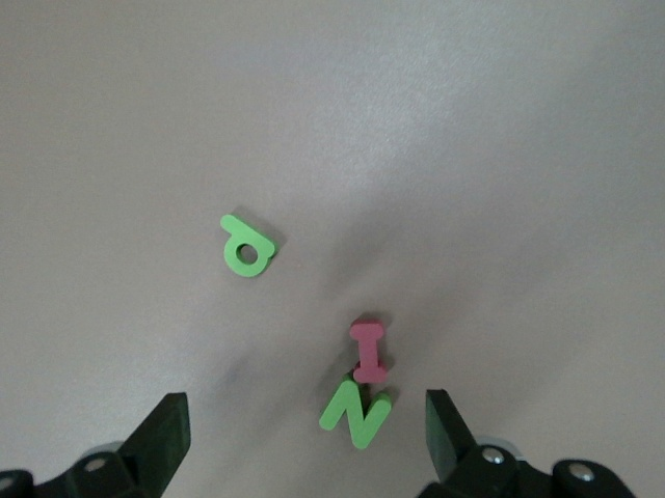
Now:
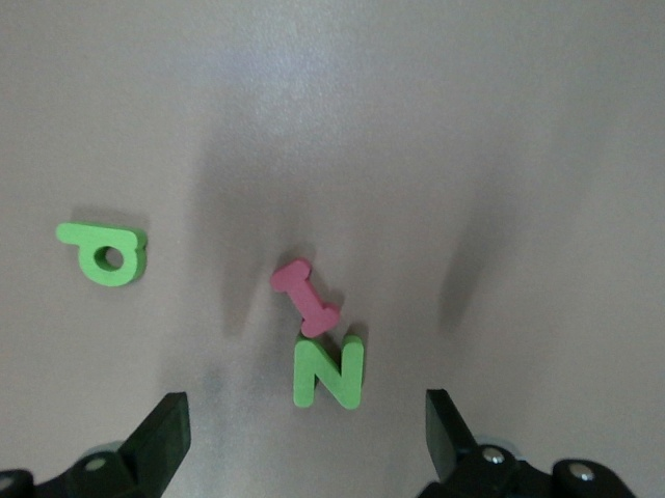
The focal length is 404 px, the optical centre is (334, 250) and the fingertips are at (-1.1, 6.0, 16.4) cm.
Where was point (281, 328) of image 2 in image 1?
[336, 362]
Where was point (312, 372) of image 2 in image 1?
[344, 407]
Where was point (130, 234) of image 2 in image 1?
[270, 244]
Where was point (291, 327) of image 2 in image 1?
[345, 364]
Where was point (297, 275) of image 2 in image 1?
[373, 334]
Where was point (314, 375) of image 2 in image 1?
[344, 409]
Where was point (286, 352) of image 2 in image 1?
[331, 380]
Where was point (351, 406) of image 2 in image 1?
[360, 446]
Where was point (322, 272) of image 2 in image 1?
[388, 338]
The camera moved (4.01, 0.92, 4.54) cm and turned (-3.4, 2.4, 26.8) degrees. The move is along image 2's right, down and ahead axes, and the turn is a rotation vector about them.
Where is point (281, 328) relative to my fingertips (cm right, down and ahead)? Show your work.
Same point in image 1: (336, 362)
Lens distortion: small
Without the rotation = (336, 362) rotated by (3.4, -2.4, -26.8) degrees = (364, 328)
Disparity in x = 364 - 281 = 83 px
Pixels from centre = 364 - 334 = 30 px
Depth = (focal length × move right - pixels from centre × move ahead) / disparity = (404 × 4.01 - 30 × 4.54) / 83 = (1620.04 - 136.2) / 83 = 1483.84 / 83 = 17.9 cm
Right of the camera = (x - centre x) × depth / focal length = (281 - 334) × 17.9 / 404 = -2.3 cm
Down from the camera = (y - centre y) × depth / focal length = (328 - 250) × 17.9 / 404 = 3.5 cm
From the fingertips = (right, down, depth) - fingertips = (-2.3, 3.5, 17.9) - (-1.1, 6.0, 16.4) = (-1.2, -2.5, 1.5) cm
Would the fingertips close on that exact spot? no
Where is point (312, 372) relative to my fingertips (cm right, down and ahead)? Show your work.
Same point in image 1: (344, 407)
Lens distortion: small
Without the rotation = (344, 407) rotated by (3.4, -2.4, -26.8) degrees = (390, 363)
Disparity in x = 390 - 312 = 78 px
Pixels from centre = 390 - 334 = 56 px
Depth = (focal length × move right - pixels from centre × move ahead) / disparity = (404 × 4.01 - 56 × 4.54) / 78 = (1620.04 - 254.24) / 78 = 1365.8 / 78 = 17.5 cm
Right of the camera = (x - centre x) × depth / focal length = (312 - 334) × 17.5 / 404 = -1.0 cm
Down from the camera = (y - centre y) × depth / focal length = (372 - 250) × 17.5 / 404 = 5.3 cm
From the fingertips = (right, down, depth) - fingertips = (-1.0, 5.3, 17.5) - (-1.1, 6.0, 16.4) = (0.1, -0.7, 1.1) cm
Would the fingertips close on that exact spot? maybe
